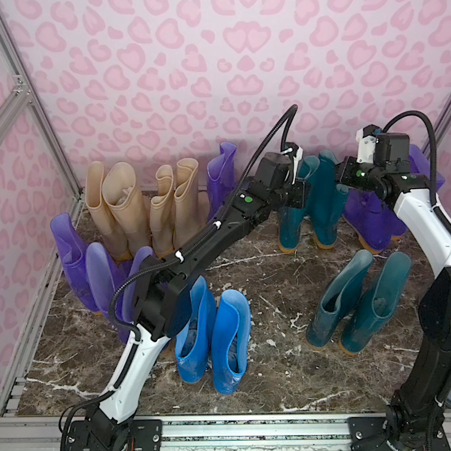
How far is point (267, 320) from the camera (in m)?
0.93
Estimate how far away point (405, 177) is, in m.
0.66
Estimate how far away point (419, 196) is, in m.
0.63
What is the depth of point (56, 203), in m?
1.16
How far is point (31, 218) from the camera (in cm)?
101.8
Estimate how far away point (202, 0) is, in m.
0.83
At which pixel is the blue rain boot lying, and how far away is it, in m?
(230, 321), 0.656 m
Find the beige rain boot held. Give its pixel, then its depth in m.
(163, 205), 0.847 m
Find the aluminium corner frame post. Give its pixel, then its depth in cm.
(22, 93), 91.9 cm
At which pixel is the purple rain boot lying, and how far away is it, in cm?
(221, 170), 89.9 cm
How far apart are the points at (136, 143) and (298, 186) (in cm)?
58.8
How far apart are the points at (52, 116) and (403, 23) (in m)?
0.99
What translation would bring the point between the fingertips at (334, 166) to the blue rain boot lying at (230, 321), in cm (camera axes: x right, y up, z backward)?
-27.7, -32.8, 25.7
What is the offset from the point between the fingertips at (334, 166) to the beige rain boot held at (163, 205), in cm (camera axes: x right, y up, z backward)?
-43.7, -10.3, 6.7
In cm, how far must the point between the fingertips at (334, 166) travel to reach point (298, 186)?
18.2
